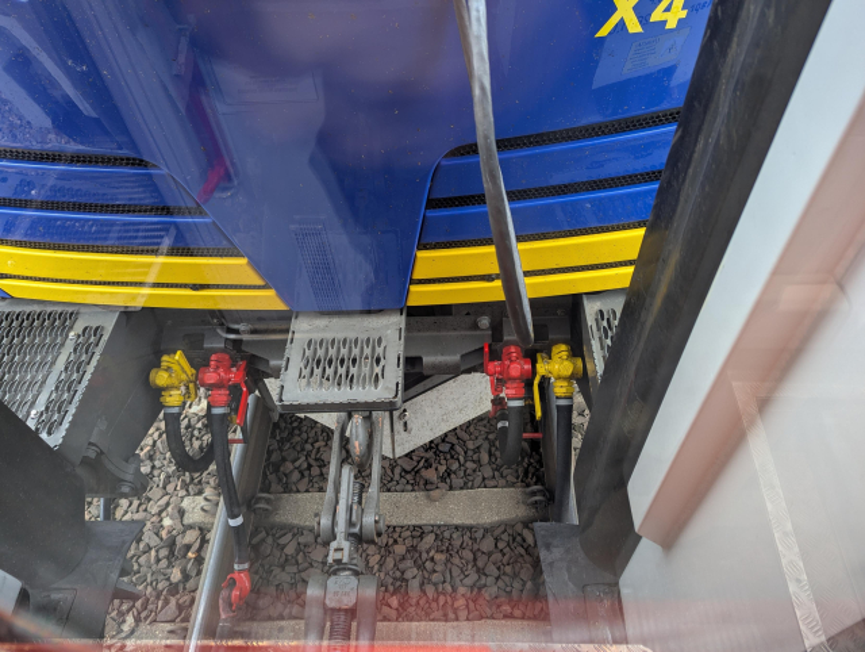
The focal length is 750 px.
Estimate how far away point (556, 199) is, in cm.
189.0
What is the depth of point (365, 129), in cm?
164.5
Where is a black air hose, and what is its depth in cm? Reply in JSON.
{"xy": [229, 486], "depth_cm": 260.1}
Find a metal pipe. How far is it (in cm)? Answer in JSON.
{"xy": [252, 334], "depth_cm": 241.6}
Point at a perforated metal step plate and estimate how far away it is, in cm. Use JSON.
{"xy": [343, 363], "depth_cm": 214.5}
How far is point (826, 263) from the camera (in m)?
1.194
